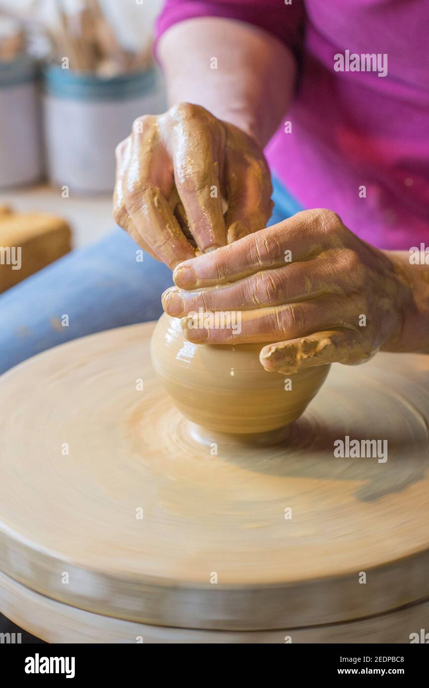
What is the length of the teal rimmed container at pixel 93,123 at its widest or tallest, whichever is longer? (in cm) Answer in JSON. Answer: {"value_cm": 20}
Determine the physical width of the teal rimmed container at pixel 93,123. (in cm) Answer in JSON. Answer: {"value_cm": 14}
